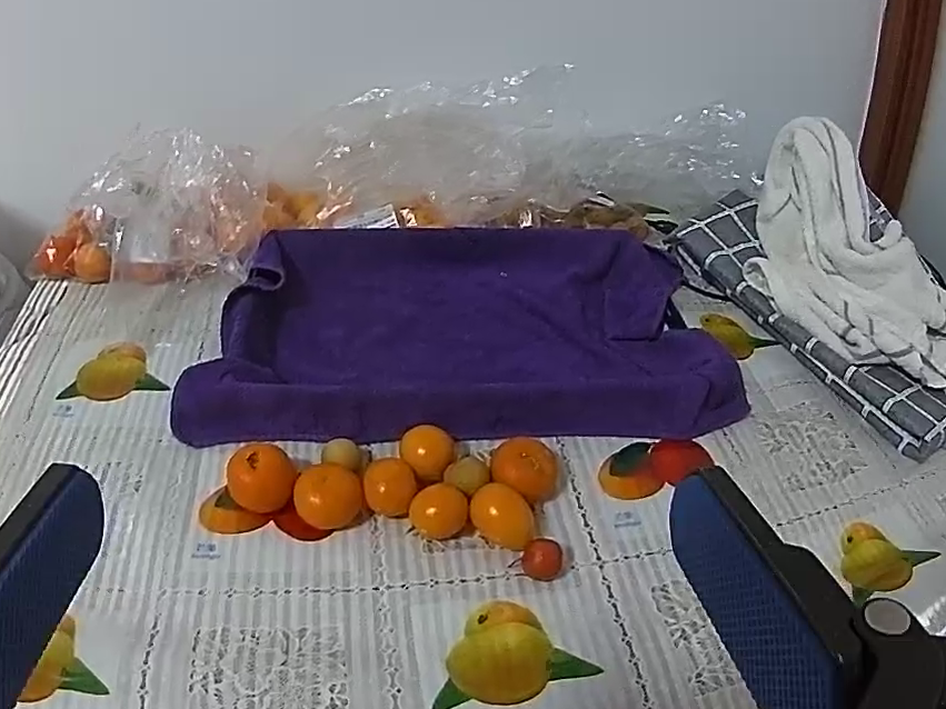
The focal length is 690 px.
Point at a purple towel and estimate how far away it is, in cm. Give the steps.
Position in the image: (469, 329)
Edges: (222, 338), (698, 330)
Size in the image = sqrt((698 - 222)^2 + (338 - 330)^2) = 476 px
Real size: about 34.3 cm
Depth = focal length * real size / size in the image = 690 * 34.3 / 476 = 49.7 cm
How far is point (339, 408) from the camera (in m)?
0.423
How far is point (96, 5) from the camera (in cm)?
59.3
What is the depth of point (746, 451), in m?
0.409
